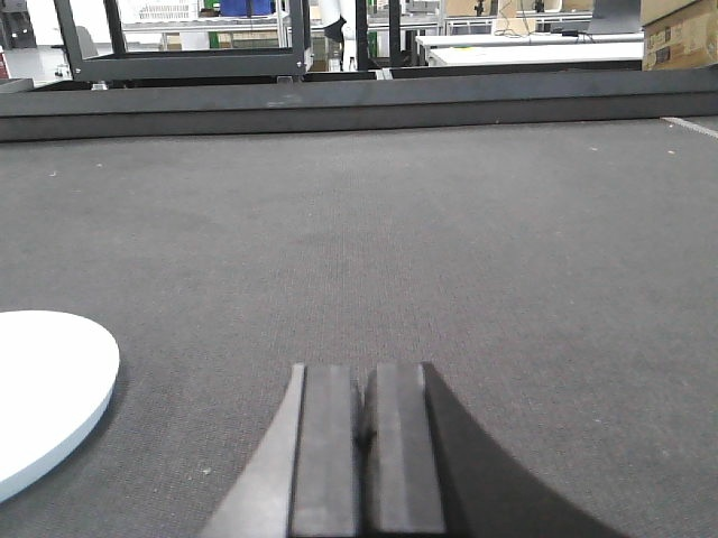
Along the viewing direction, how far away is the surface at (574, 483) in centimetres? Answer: 26.9 centimetres
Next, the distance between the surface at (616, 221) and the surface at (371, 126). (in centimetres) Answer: 49.9 centimetres
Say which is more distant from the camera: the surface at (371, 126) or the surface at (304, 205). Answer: the surface at (371, 126)
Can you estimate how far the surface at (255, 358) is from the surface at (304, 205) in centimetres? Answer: 29.2 centimetres
